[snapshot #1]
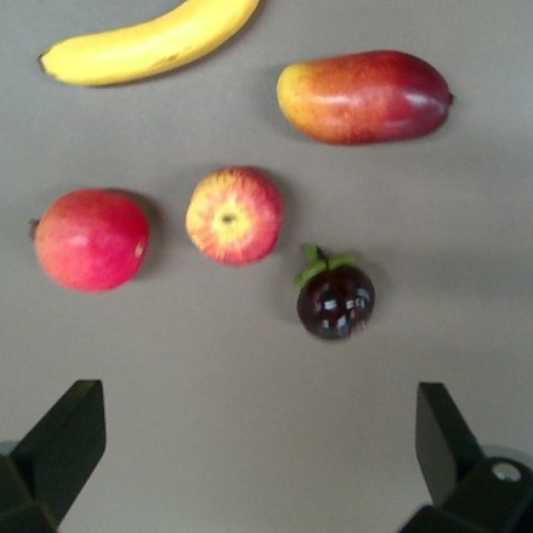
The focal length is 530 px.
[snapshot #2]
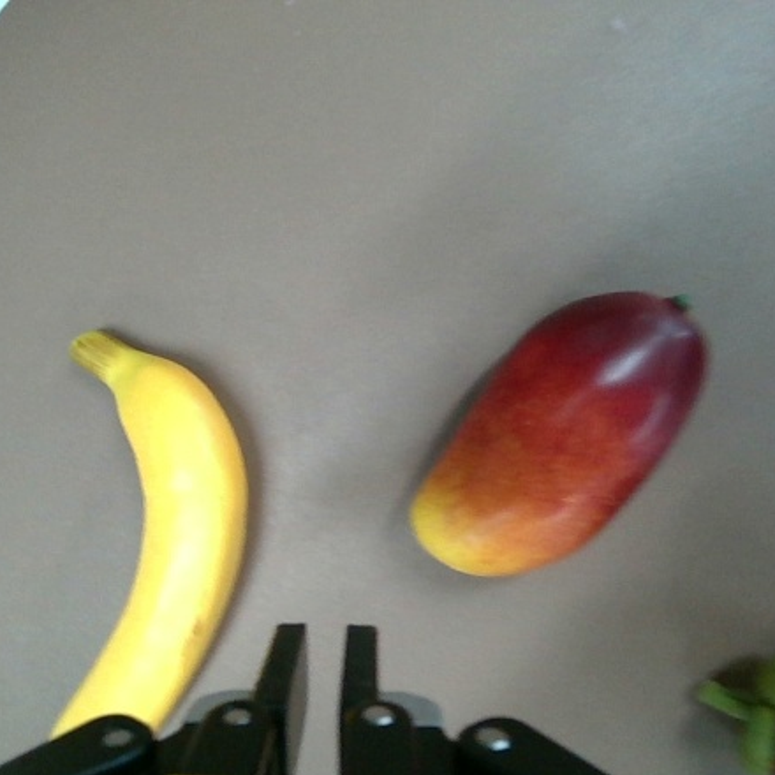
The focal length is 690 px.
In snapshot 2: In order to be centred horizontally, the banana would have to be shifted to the right.
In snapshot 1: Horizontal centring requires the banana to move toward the right.
